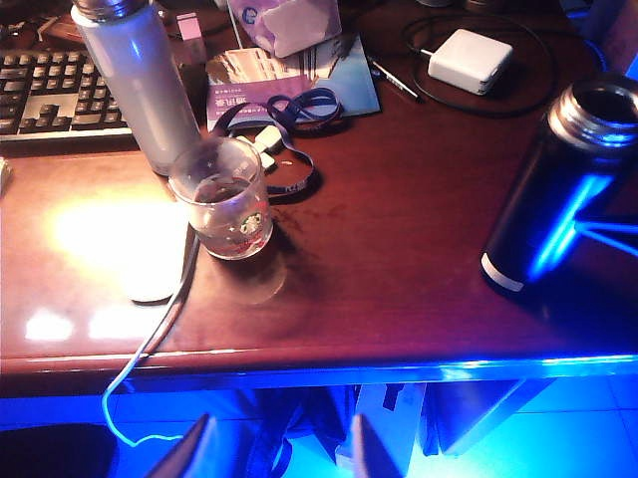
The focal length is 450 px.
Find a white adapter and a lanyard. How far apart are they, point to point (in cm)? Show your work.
White adapter: at (471, 60), depth ≈ 56.1 cm
Lanyard: at (294, 119), depth ≈ 54.2 cm
Gap across the image ≈ 23.0 cm
Depth gap = 56.1 - 54.2 = 1.9 cm
Distance = sqrt(gap across the image^2 + depth gap^2) = sqrt(23.0^2 + 1.9^2) = 23.1 cm
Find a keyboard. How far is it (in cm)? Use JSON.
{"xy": [50, 90], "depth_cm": 54.9}
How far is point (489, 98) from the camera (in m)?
0.562
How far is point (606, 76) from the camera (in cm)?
27.9
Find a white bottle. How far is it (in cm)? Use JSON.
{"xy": [138, 84], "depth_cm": 40.8}
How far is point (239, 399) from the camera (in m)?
1.220
